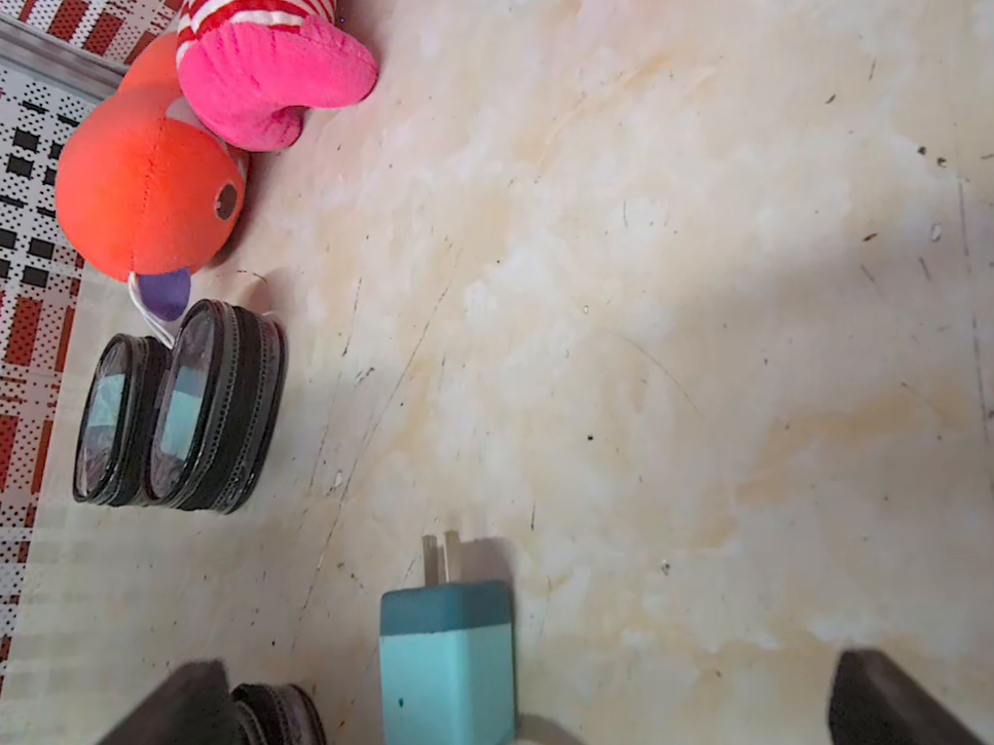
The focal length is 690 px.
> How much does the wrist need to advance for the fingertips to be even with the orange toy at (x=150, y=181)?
307 mm
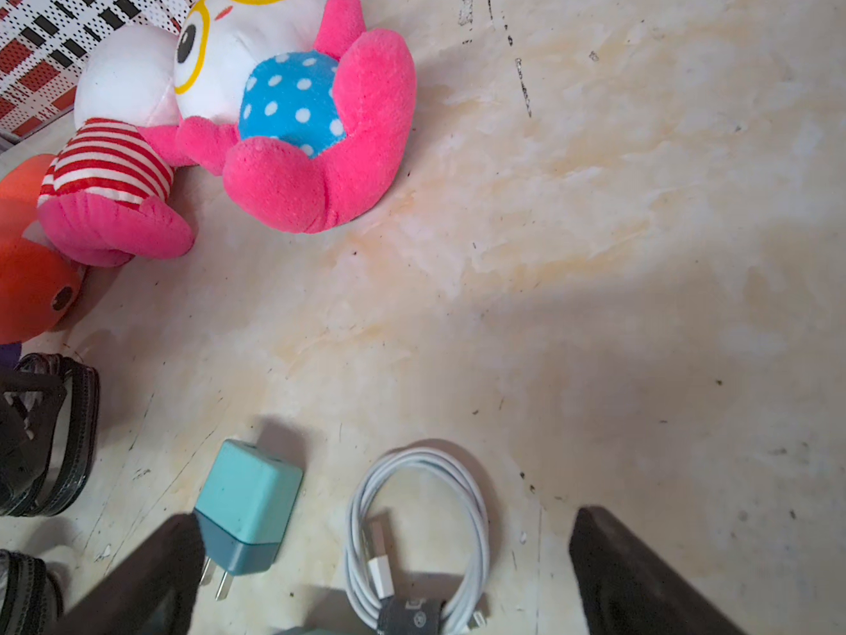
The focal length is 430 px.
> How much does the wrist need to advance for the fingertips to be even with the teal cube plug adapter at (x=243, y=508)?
75 mm
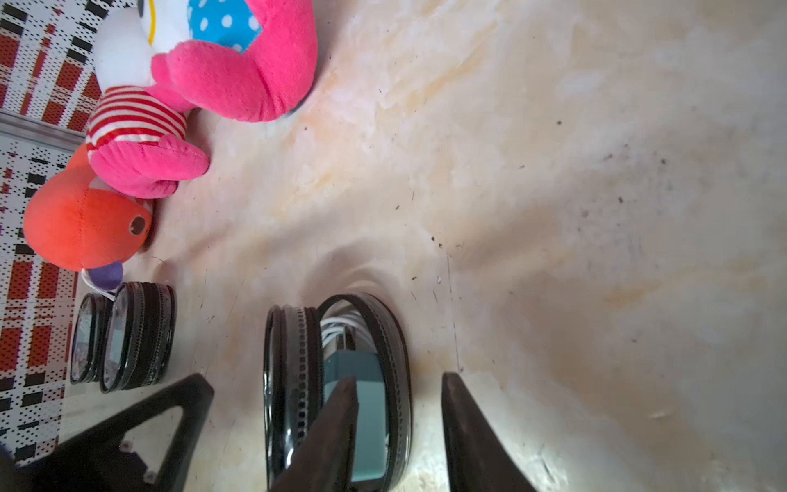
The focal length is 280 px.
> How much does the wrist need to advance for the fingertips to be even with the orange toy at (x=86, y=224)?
197 mm
